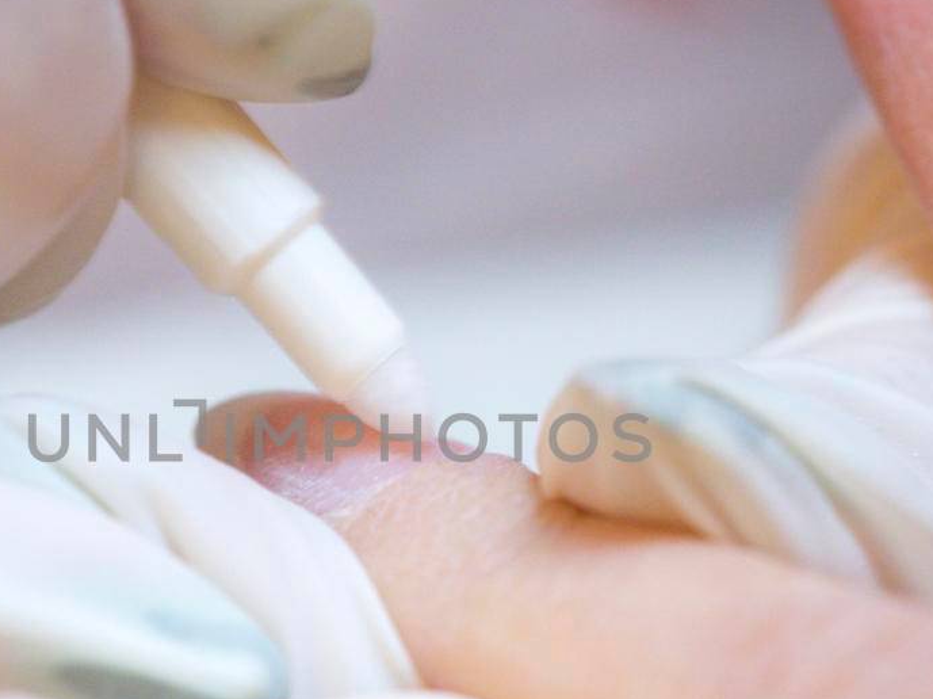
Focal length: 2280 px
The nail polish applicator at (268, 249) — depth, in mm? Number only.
138
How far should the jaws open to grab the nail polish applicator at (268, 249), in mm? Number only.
8
